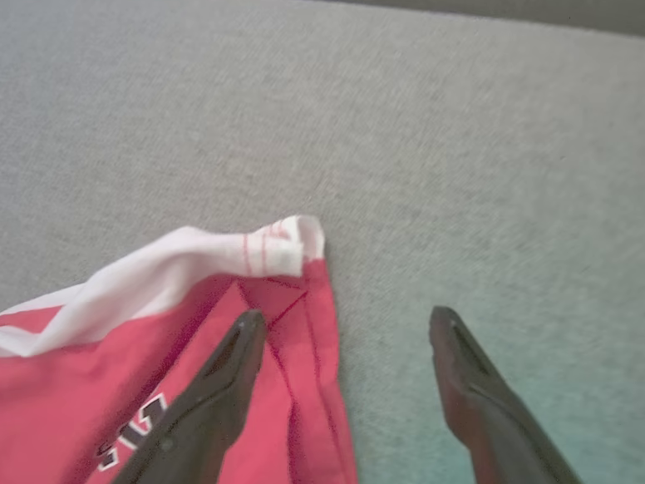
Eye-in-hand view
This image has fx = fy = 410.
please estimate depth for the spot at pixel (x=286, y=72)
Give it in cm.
21.3 cm.
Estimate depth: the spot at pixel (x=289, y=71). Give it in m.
0.213 m.
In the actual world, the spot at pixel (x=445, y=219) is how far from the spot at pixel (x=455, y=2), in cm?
24.3 cm.
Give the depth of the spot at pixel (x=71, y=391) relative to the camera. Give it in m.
0.162 m.
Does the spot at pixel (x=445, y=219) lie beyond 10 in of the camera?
No.
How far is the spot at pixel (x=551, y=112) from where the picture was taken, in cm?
16.5 cm.
